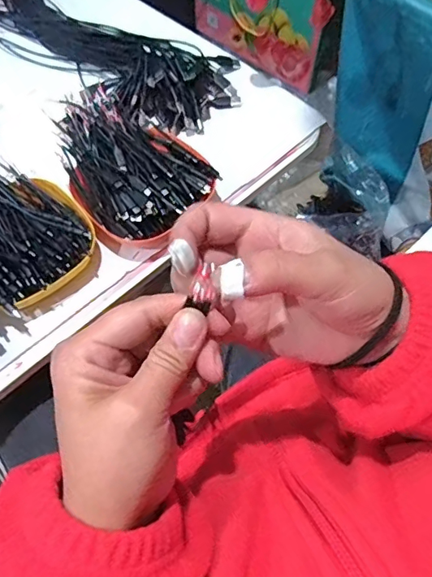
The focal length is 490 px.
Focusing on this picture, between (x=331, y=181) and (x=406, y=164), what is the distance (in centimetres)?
14.4

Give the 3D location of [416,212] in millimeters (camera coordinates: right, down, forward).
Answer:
(386, -144, 971)

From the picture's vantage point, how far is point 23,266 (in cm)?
45.2

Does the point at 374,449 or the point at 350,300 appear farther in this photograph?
the point at 374,449

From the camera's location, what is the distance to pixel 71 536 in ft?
0.70

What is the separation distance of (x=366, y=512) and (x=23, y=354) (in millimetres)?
335

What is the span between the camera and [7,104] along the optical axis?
0.63 meters

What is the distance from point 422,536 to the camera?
231 millimetres

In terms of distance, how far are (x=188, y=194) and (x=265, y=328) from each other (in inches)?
9.63

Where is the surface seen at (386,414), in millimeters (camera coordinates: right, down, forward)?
(100, 74, 285)

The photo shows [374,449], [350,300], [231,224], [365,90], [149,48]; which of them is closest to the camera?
[350,300]

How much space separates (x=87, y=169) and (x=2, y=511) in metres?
0.36

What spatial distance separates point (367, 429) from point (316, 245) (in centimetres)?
12.0

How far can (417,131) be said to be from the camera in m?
0.83

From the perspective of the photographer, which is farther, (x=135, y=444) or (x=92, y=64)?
(x=92, y=64)

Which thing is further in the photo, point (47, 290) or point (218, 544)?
point (47, 290)

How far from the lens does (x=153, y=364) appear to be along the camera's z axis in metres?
0.23

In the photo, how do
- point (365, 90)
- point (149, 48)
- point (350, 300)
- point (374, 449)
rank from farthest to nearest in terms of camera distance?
point (365, 90) > point (149, 48) > point (374, 449) > point (350, 300)

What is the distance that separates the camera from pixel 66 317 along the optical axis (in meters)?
0.48

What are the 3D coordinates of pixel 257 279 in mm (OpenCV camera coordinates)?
(19, -4, 230)

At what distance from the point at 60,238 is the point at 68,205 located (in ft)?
0.15

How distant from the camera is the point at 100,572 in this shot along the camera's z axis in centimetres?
21.0

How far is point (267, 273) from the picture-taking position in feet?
0.75
